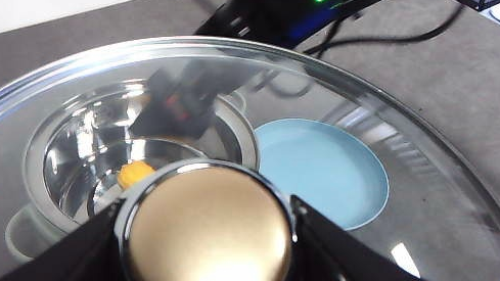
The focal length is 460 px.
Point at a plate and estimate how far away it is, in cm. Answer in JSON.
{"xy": [312, 158], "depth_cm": 65.3}
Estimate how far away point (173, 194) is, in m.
0.104
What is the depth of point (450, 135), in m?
0.705
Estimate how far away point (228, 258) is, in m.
0.096
